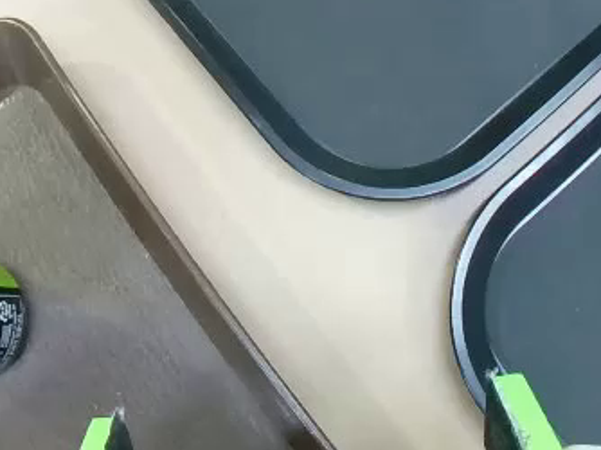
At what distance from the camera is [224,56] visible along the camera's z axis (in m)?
0.259

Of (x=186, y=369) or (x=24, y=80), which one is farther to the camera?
(x=24, y=80)

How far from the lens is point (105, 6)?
27.1 centimetres

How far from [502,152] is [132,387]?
171 mm

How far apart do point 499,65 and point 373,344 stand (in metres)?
0.119

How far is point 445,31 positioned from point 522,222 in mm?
81

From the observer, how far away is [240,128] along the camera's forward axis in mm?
257

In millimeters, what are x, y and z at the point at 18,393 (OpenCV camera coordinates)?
(-119, 72, 254)

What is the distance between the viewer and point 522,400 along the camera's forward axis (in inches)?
4.66

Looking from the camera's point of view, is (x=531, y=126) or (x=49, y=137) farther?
(x=49, y=137)

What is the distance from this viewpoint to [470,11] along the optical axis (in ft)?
0.813

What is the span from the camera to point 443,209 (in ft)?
0.794

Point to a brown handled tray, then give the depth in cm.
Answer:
(74, 227), 25.9 cm

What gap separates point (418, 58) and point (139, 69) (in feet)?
0.380

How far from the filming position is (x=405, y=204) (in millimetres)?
244

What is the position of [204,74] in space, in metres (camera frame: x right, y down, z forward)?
(-0.040, -0.062, 0.261)

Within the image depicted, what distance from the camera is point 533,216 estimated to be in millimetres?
237
